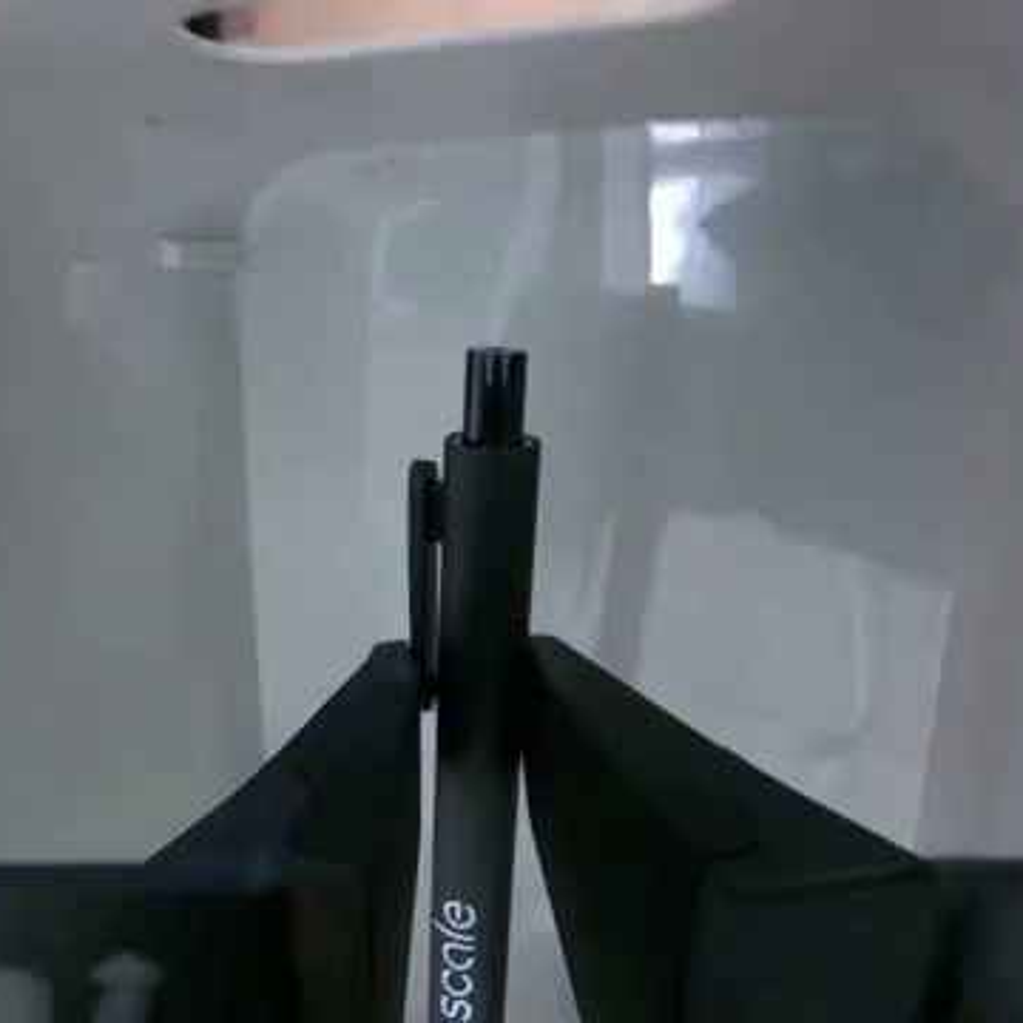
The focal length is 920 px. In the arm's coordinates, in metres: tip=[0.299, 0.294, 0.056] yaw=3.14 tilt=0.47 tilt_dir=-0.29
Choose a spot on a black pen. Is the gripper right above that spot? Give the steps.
Black pen: at (473, 683)
Spot straight below the gripper: (466, 682)
Gap right in the picture ≈ 0.004 m
Gap up in the picture ≈ 0.004 m
Picture right, in the arm's axes = (cos(yaw), sin(yaw)) = (cos(3.14), sin(3.14)) = (-1.000, 0.002)
Picture up, in the arm's axes = (-sin(yaw), cos(yaw)) = (-0.002, -1.000)
Move = gap right × picture right + gap up × picture up = 0.004 × (-1.000, 0.002) + 0.004 × (-0.002, -1.000) = (-0.004, -0.004) m
Target = tip + move = (0.299, 0.294) + (-0.004, -0.004) = (0.295, 0.290) m
Distance to move = √((-0.004)² + (-0.004)²) = 0.006 m
Lined up (within 0.02 m)? 0.006 < 0.02, so yes
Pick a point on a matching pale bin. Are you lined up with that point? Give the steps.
Matching pale bin: at (35, 427)
Spot straight below the gripper: (466, 682)
Gap right in the picture ≈ -0.069 m
Gap up in the picture ≈ 0.027 m
Picture right, in the arm's axes = (cos(yaw), sin(yaw)) = (cos(3.14), sin(3.14)) = (-1.000, 0.002)
Picture up, in the arm's axes = (-sin(yaw), cos(yaw)) = (-0.002, -1.000)
Move = gap right × picture right + gap up × picture up = -0.069 × (-1.000, 0.002) + 0.027 × (-0.002, -1.000) = (0.069, -0.027) m
Target = tip + move = (0.299, 0.294) + (0.069, -0.027) = (0.368, 0.267) m
Distance to move = √(0.069² + (-0.027)²) = 0.074 m
Lined up (within 0.02 m)? 0.074 ≥ 0.02, so no
